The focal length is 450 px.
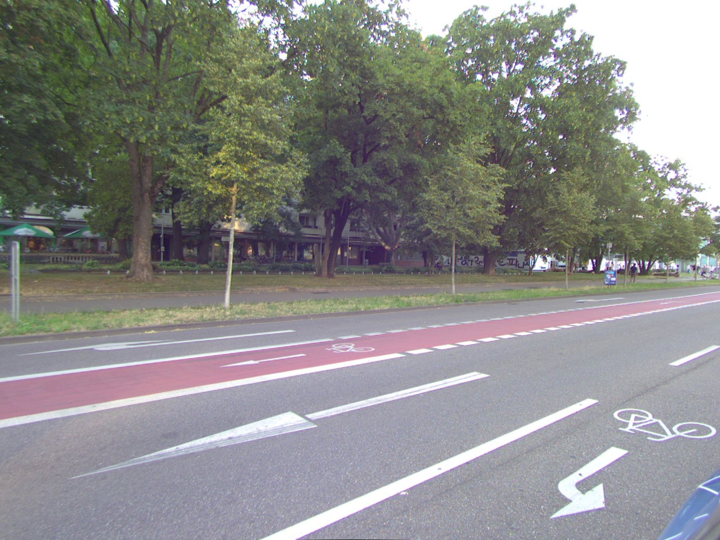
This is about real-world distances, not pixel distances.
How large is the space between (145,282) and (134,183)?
4.01 metres

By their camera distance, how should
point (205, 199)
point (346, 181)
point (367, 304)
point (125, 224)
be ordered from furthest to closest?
point (125, 224)
point (346, 181)
point (367, 304)
point (205, 199)

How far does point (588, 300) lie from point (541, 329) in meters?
10.8

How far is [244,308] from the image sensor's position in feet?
42.6

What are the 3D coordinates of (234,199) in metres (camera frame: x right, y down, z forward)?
(-3.49, -1.90, 12.37)

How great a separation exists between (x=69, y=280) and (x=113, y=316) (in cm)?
790

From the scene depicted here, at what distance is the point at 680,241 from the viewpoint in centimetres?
3706

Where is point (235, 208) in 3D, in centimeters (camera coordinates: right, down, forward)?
(-349, -166, 1240)

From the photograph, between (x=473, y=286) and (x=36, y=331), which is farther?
(x=473, y=286)

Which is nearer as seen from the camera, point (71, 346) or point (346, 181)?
point (71, 346)

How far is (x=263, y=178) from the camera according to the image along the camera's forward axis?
11.4 metres

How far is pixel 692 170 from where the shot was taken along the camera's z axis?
182 ft

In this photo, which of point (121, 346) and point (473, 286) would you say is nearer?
point (121, 346)

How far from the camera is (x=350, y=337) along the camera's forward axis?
899 cm

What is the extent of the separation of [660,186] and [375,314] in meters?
47.8

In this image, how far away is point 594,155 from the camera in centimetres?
2872

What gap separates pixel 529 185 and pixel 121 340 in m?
25.2

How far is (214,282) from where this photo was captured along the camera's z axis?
60.6ft

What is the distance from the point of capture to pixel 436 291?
20320 millimetres

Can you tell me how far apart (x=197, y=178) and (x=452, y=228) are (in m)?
10.8

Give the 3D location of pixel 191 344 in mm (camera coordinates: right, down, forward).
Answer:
(-3103, 1312, 8229)

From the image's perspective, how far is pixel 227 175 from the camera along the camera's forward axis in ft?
38.6

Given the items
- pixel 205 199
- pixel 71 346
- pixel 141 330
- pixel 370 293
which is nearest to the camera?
pixel 71 346
